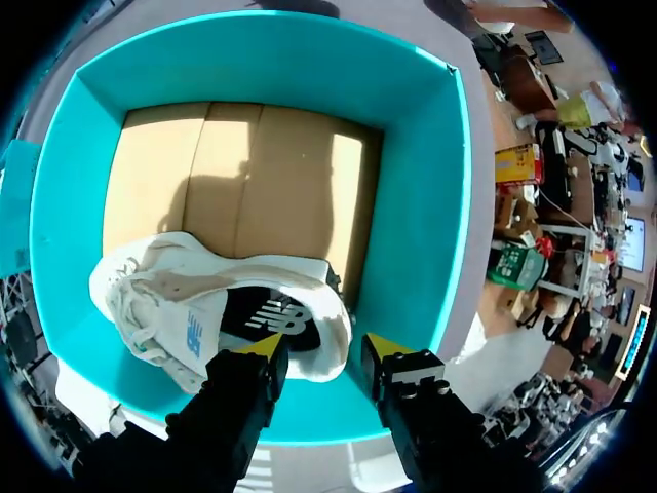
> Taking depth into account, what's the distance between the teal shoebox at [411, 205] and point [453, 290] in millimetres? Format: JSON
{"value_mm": 81}
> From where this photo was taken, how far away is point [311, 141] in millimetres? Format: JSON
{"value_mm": 218}
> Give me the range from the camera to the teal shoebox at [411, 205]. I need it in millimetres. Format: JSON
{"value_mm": 169}
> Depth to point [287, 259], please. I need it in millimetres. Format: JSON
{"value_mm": 221}
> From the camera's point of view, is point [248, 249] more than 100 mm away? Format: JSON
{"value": true}
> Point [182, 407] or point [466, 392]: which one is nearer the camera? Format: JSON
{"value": "point [182, 407]"}
